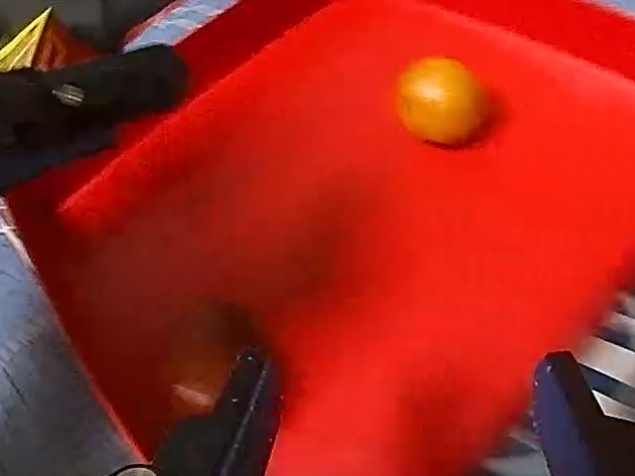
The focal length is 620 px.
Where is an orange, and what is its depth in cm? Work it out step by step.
Location: (443, 102)
Opposite edges: (397, 101), (488, 101)
Span in pixels = 488 - 397 = 91 px
Actual span ~ 3.5 cm
Distance from the camera = focal length * actual span / span in pixels = 620 * 3.5 / 91 = 23.8 cm
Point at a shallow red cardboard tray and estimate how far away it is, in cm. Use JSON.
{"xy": [410, 279], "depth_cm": 21.0}
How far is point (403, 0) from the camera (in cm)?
32.3
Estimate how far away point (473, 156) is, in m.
0.241
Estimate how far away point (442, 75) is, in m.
0.232
